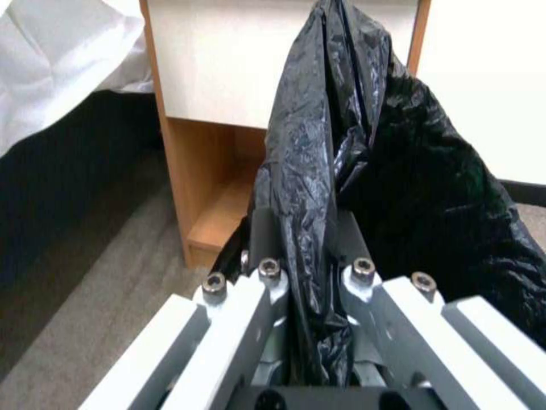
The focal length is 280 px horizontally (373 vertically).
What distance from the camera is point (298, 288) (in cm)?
9.5

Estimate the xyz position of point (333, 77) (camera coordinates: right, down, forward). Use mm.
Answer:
(28, -42, 122)

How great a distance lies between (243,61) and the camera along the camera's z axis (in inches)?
15.51

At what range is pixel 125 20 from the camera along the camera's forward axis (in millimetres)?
311

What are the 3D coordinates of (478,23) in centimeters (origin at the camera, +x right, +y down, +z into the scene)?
(47.3, -30.6, 62.2)

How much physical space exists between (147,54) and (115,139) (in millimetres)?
128

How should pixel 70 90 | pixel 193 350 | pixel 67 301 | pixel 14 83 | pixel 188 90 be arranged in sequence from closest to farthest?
pixel 193 350, pixel 14 83, pixel 70 90, pixel 188 90, pixel 67 301

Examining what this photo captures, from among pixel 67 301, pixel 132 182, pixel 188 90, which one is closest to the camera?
pixel 188 90

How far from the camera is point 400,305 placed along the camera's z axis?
7.5 cm

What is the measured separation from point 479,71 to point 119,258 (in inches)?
36.26

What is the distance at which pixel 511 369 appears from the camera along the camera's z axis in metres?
0.062

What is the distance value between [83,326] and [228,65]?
0.466 m

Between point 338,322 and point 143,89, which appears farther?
point 143,89

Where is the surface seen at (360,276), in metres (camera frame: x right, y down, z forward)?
(0.030, 0.018, 0.091)

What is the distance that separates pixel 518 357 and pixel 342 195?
74 millimetres

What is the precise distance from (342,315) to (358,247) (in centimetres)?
2.1

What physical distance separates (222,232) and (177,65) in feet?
0.908

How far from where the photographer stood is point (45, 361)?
1.608ft

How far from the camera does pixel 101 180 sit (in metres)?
0.482

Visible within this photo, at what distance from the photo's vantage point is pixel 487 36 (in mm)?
627

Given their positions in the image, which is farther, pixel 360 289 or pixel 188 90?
pixel 188 90

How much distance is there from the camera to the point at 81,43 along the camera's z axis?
296 mm
